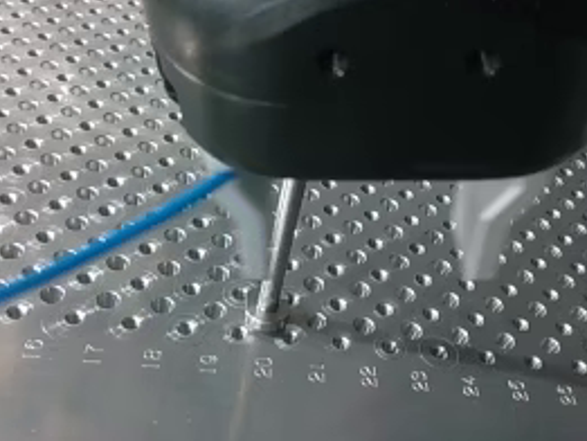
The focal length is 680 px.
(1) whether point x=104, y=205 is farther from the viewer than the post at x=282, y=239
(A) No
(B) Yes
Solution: B
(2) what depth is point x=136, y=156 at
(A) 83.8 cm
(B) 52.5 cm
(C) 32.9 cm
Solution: C
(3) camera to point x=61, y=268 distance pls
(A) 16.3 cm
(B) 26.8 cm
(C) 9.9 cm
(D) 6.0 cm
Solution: B
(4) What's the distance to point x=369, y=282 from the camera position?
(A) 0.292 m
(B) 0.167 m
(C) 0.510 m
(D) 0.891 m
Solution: A
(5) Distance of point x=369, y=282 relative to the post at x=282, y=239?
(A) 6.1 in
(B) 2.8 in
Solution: B
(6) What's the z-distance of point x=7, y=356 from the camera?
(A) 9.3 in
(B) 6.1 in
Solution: A
